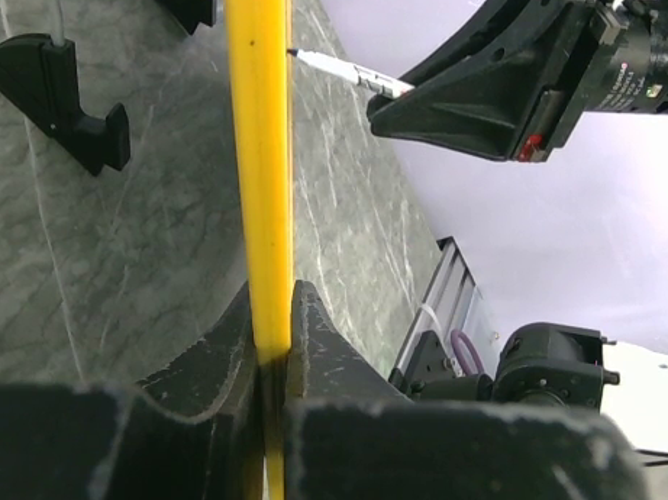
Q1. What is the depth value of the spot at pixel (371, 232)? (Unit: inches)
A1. Approx. 20.9 in

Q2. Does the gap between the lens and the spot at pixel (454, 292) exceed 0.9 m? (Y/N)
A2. N

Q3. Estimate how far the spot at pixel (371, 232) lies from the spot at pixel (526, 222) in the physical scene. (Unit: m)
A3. Approx. 0.246 m

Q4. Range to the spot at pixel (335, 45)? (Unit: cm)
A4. Approx. 60.3 cm

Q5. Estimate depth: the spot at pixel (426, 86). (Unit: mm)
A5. Approx. 304 mm

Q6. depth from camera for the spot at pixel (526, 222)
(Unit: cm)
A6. Approx. 68.1 cm

